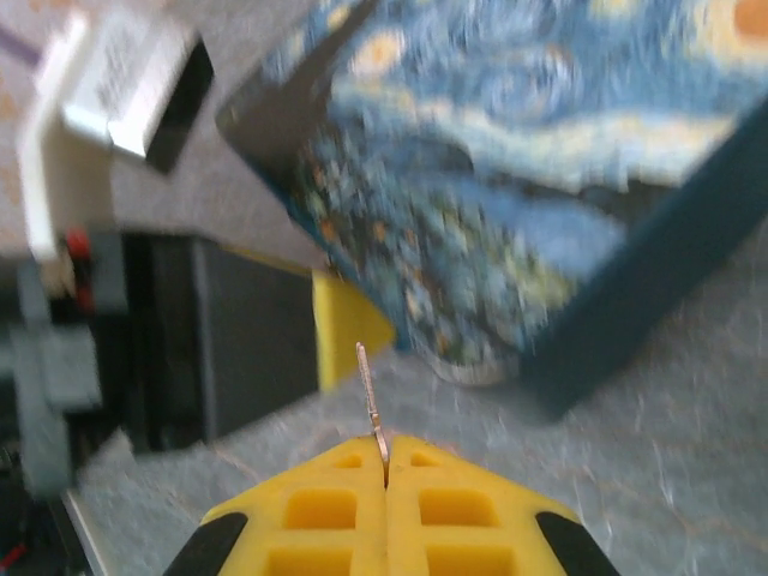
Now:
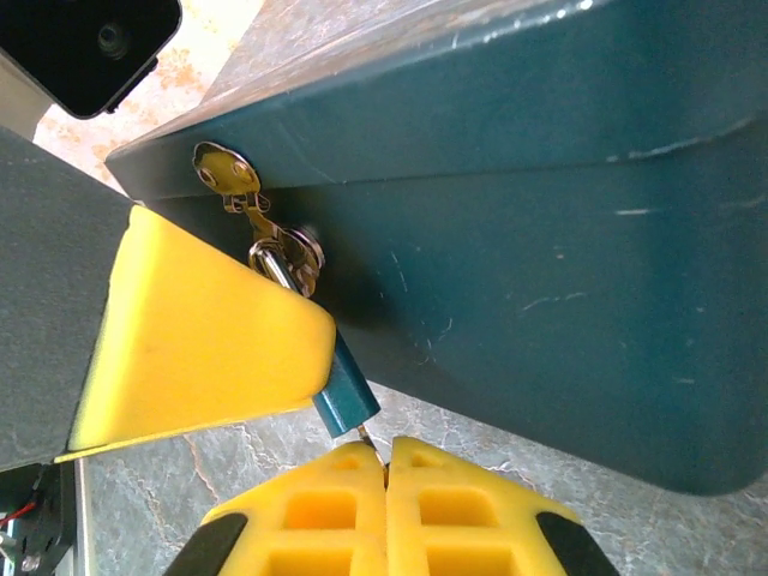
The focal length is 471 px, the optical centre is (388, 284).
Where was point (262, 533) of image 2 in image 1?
on the gripper
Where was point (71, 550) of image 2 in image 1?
[84, 574]
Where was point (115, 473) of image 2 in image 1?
[119, 488]
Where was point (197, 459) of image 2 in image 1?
[218, 447]
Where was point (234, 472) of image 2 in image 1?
[264, 444]
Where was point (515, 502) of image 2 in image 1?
on the gripper
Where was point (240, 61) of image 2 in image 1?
hidden
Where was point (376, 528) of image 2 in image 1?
on the gripper
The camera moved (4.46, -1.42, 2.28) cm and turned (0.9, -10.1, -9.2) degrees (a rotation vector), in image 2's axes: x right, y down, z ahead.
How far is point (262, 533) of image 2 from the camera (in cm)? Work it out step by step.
Match in image 1: it moves with the camera, so can't triangulate
Depth ~ 6.0 cm
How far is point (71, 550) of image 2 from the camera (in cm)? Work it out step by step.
Match in image 1: (84, 574)
Lens distortion: small
Without the rotation = (84, 574) rotated by (-0.9, 10.1, 9.2) degrees = (151, 514)
Parallax in x = 151 - 71 = 80 px
Pixels from centre = 151 - 388 = -237 px
Depth = (focal length * move right - pixels from centre * move ahead) / parallax = (471 * 4.46 - (-237) * 2.28) / 80 = (2100.66 - (-540.36)) / 80 = 2641.02 / 80 = 33.0 cm
